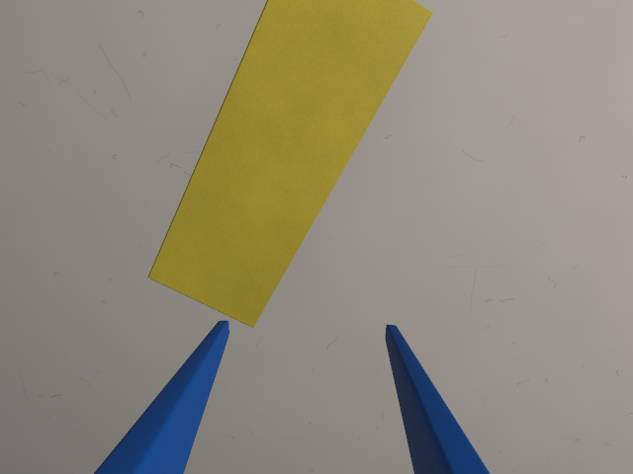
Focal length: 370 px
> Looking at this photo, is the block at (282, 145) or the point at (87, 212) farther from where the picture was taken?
The point at (87, 212)
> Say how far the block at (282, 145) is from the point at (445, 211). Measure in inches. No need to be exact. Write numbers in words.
Four inches
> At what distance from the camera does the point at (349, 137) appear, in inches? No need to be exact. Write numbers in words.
Six inches
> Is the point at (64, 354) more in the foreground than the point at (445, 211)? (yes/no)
No
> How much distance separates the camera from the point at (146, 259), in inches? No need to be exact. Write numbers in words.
Nine inches
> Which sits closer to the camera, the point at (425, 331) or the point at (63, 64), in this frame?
The point at (63, 64)
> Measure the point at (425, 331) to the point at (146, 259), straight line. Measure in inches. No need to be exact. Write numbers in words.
Seven inches
